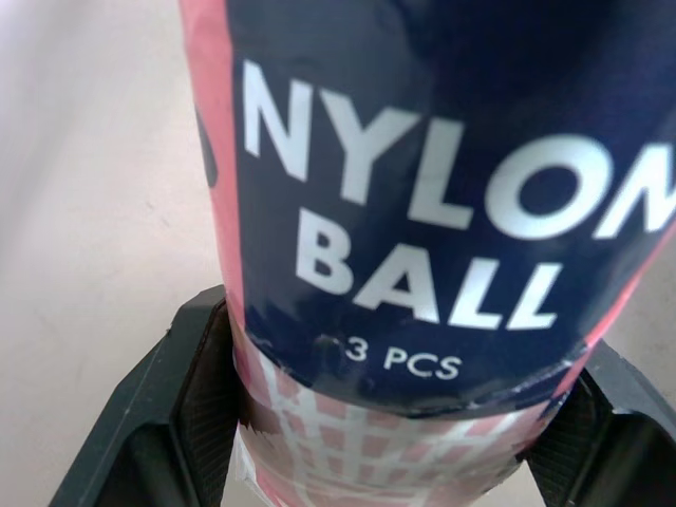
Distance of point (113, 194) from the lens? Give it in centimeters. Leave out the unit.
14.0
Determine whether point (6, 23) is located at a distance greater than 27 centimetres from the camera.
no
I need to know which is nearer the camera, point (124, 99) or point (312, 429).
point (312, 429)
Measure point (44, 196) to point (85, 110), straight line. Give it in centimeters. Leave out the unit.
3.6
